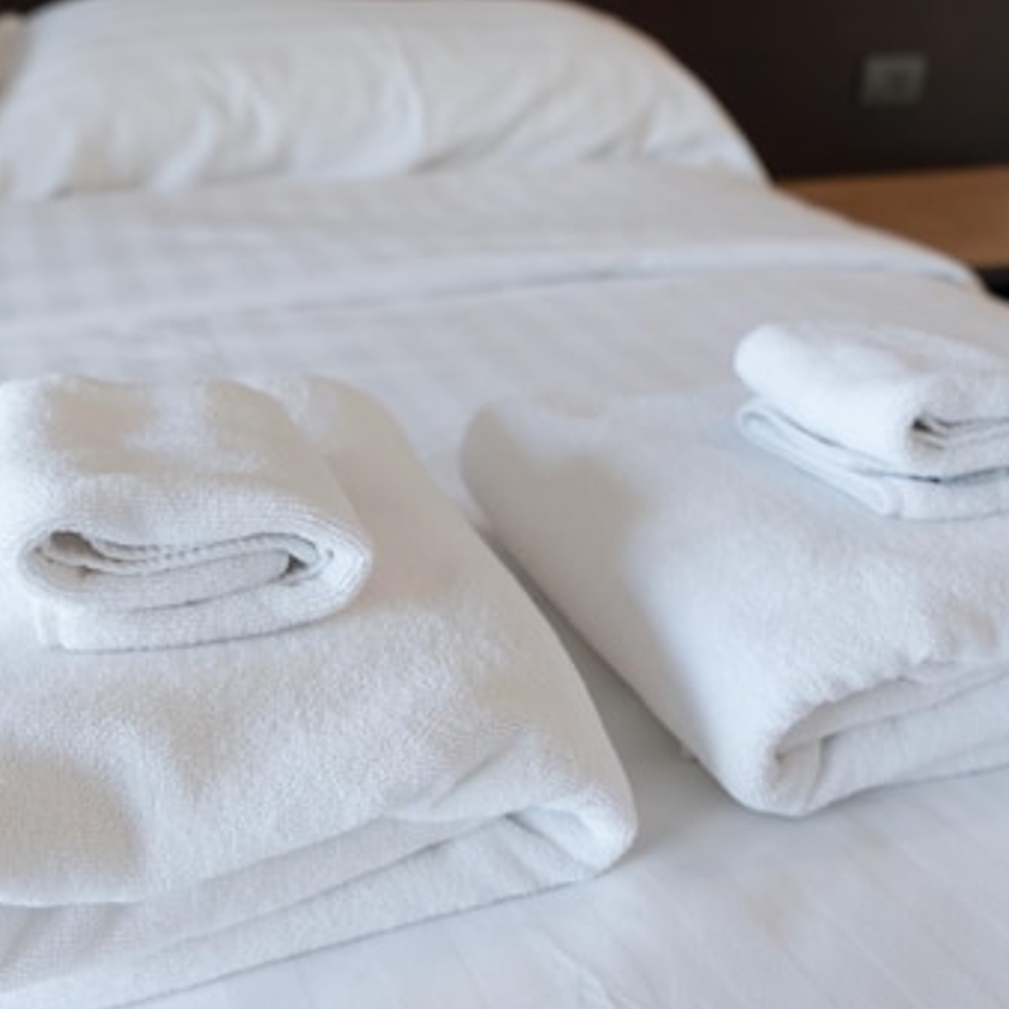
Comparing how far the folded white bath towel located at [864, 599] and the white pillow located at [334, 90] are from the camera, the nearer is the folded white bath towel.
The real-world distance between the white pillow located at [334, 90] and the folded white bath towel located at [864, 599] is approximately 0.778 meters.
